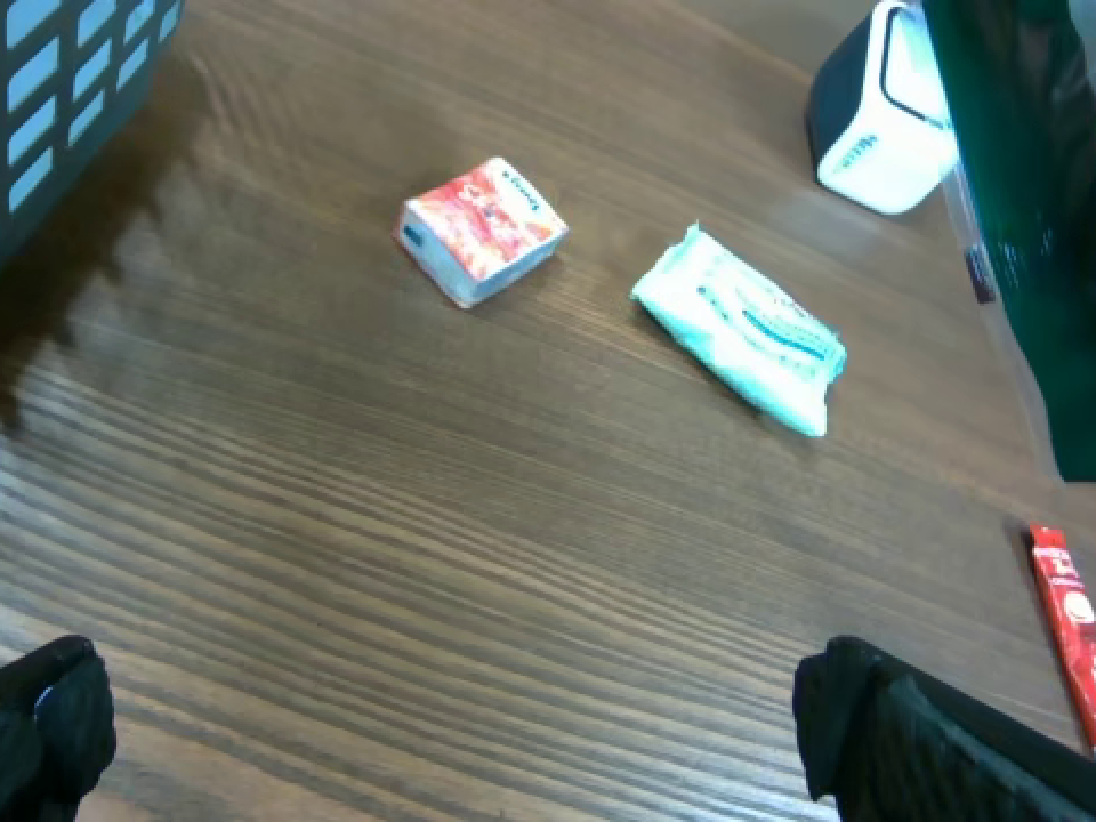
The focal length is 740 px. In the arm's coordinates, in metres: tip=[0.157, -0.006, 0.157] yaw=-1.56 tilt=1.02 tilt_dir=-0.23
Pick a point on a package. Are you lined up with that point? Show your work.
Package: pixel (480, 229)
Going straight down, the gripper lands at: (264, 770)
Error right in the image ~ 0.065 m
Error up in the image ~ 0.232 m
Image right, in the arm's axes = (cos(yaw), sin(yaw)) = (cos(-1.56), sin(-1.56)) = (0.011, -1.000)
Image up, in the arm's axes = (-sin(yaw), cos(yaw)) = (1.000, 0.011)
Move = error right * image right + error up * image up = 0.065 * (0.011, -1.000) + 0.232 * (1.000, 0.011) = (0.233, -0.062) m
New position = tip + move = (0.157, -0.006) + (0.233, -0.062) = (0.390, -0.068) m
Length of the move = sqrt(0.233**2 + (-0.062)**2) = 0.241 m
Lined up (within 0.02 m)? 0.241 >= 0.02, so no
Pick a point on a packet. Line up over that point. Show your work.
Packet: pixel (729, 316)
Going straight down, the gripper lands at: (264, 770)
Error right in the image ~ 0.203 m
Error up in the image ~ 0.218 m
Image right, in the arm's axes = (cos(yaw), sin(yaw)) = (cos(-1.56), sin(-1.56)) = (0.011, -1.000)
Image up, in the arm's axes = (-sin(yaw), cos(yaw)) = (1.000, 0.011)
Move = error right * image right + error up * image up = 0.203 * (0.011, -1.000) + 0.218 * (1.000, 0.011) = (0.220, -0.201) m
New position = tip + move = (0.157, -0.006) + (0.220, -0.201) = (0.377, -0.207) m
Length of the move = sqrt(0.220**2 + (-0.201)**2) = 0.298 m
Already lined up (within 0.02 m)? 0.298 >= 0.02, so no
